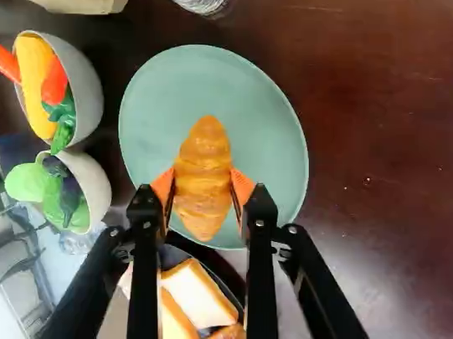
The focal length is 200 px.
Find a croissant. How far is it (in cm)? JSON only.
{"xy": [203, 165], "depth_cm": 17.2}
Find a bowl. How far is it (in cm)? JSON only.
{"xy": [92, 180], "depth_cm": 32.2}
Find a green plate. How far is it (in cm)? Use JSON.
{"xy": [193, 81], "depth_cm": 21.7}
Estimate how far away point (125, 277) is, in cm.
34.0
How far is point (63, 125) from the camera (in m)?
0.272
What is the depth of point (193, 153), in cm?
17.5
